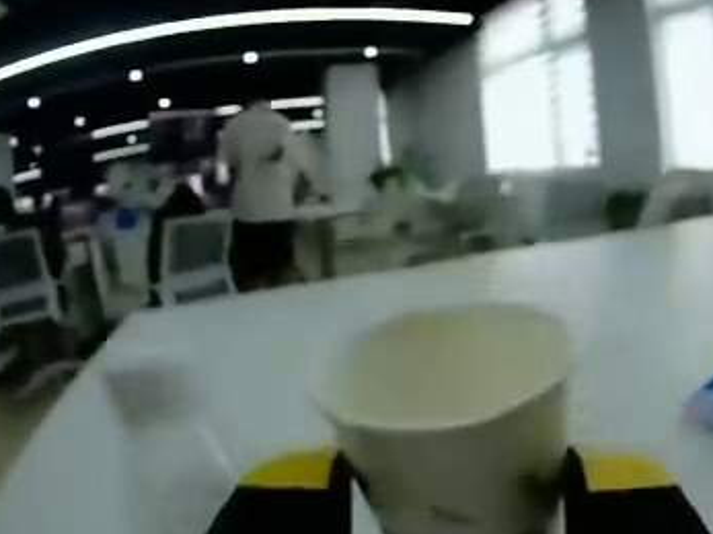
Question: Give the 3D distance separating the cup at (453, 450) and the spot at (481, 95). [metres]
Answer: 4.781

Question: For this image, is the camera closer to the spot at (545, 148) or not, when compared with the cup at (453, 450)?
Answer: no

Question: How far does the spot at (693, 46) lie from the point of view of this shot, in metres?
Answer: 1.795

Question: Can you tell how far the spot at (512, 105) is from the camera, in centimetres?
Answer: 380.0

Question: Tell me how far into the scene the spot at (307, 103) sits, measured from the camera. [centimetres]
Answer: 596.2

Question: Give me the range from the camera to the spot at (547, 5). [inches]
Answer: 117.9

